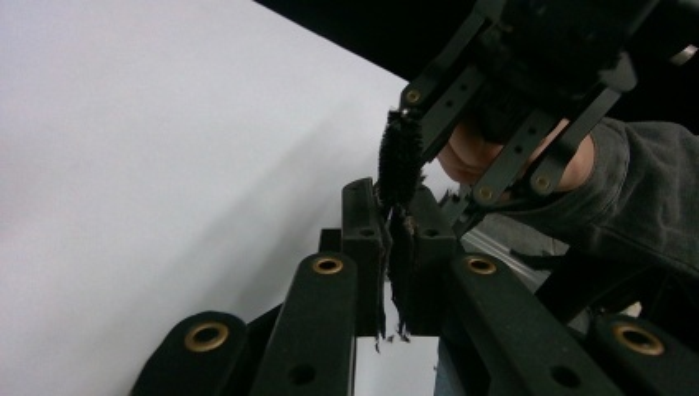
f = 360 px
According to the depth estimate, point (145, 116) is 27.9cm from the camera.
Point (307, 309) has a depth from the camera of 6.2cm.
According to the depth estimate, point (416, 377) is 21.4cm from the camera.
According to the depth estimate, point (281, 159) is 30.5cm from the camera.
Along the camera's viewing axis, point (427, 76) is 16.3cm out.
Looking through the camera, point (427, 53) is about 67.4cm away.
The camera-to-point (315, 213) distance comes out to 27.5cm.
